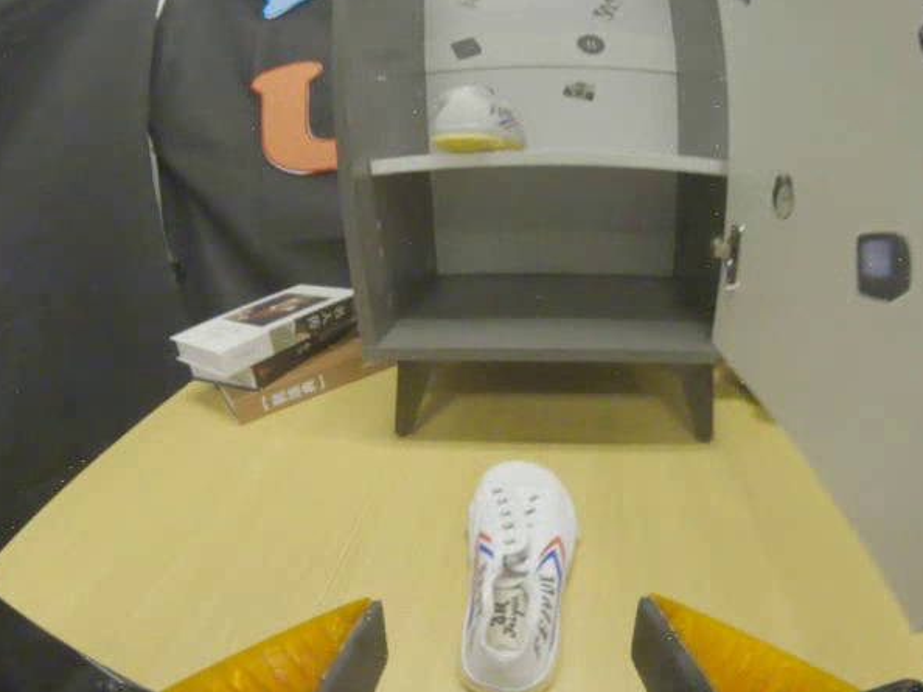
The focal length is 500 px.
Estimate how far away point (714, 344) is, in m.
0.457
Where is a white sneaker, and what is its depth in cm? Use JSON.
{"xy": [524, 512], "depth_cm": 37.6}
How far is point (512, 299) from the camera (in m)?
0.597
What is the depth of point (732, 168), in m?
0.372
